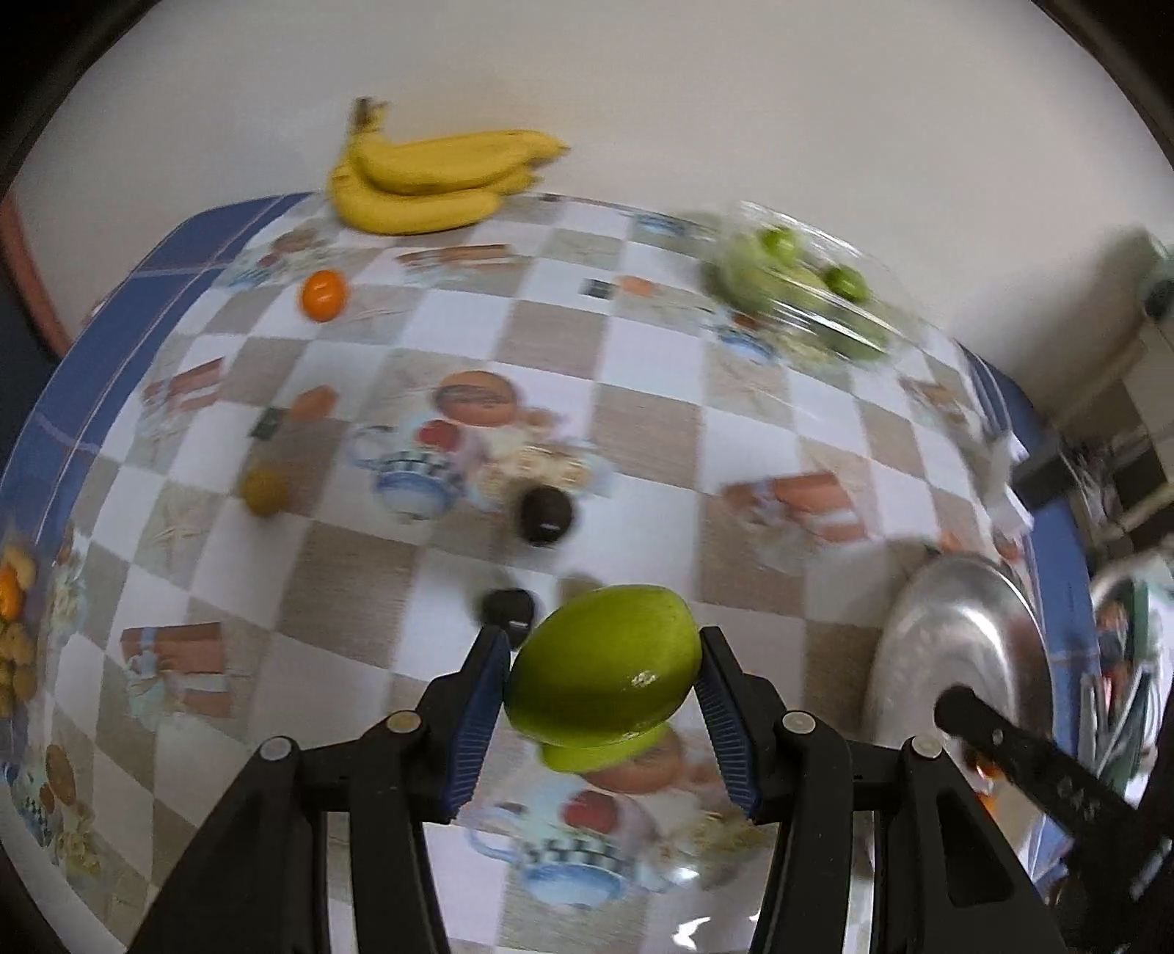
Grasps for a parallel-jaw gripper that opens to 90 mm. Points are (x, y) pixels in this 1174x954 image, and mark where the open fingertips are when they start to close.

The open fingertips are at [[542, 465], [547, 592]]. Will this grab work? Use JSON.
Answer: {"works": true}

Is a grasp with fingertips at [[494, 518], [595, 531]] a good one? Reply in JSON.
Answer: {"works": true}

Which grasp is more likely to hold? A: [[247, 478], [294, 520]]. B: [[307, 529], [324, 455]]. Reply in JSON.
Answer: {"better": "A", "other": "misses"}

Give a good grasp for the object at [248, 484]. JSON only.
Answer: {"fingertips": [[242, 531], [296, 467]]}

